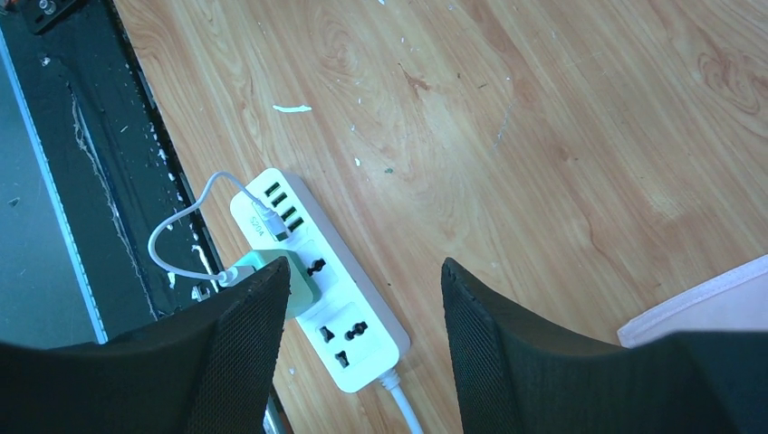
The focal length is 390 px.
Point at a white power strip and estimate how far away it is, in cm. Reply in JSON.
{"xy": [356, 334], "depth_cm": 24.9}
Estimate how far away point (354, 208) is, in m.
0.287
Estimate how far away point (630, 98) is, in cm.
24.5
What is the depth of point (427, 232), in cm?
27.2
